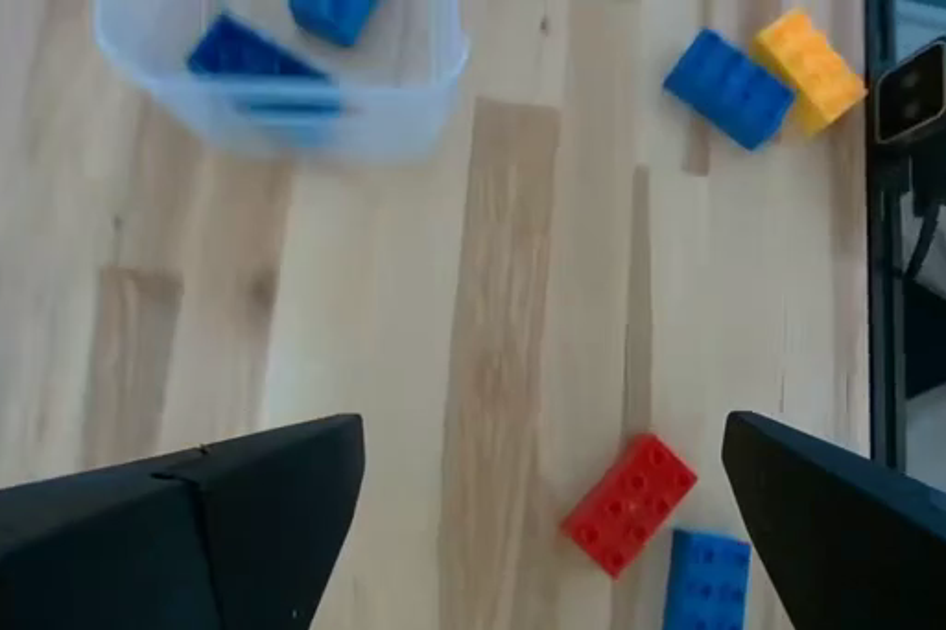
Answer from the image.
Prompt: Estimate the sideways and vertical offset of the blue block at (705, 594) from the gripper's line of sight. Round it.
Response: 0.09 m right, then 0.16 m down.

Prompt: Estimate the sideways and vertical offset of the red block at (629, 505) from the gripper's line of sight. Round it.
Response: 0.06 m right, then 0.12 m down.

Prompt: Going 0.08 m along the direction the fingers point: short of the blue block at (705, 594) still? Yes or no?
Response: Yes.

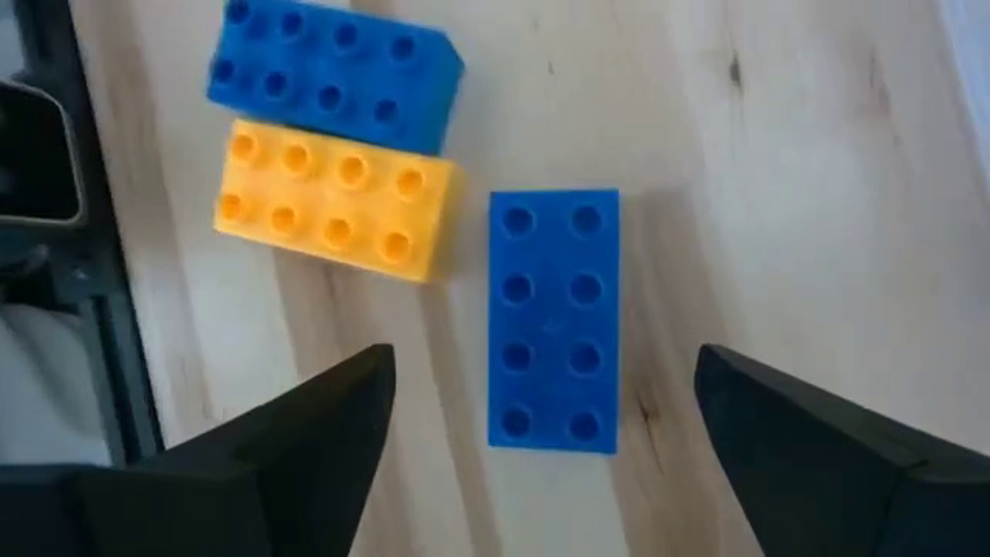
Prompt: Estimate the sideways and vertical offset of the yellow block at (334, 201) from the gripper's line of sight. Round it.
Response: 0.05 m left, then 0.03 m up.

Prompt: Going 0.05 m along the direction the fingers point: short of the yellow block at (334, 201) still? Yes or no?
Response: No.

